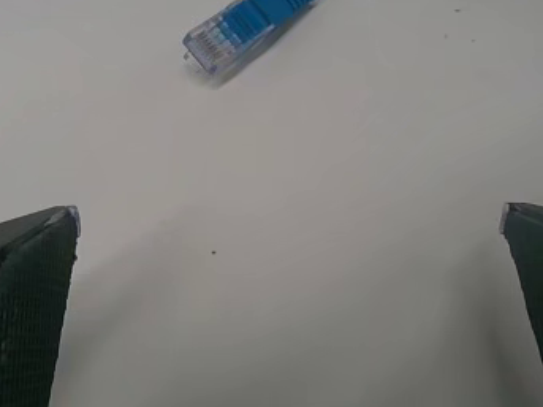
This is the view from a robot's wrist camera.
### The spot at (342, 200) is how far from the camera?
137 mm

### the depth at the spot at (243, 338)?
122 mm

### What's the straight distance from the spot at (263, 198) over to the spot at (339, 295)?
28 mm

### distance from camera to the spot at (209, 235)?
135 mm

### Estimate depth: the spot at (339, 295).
126 mm

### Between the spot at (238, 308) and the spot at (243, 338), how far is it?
6 mm

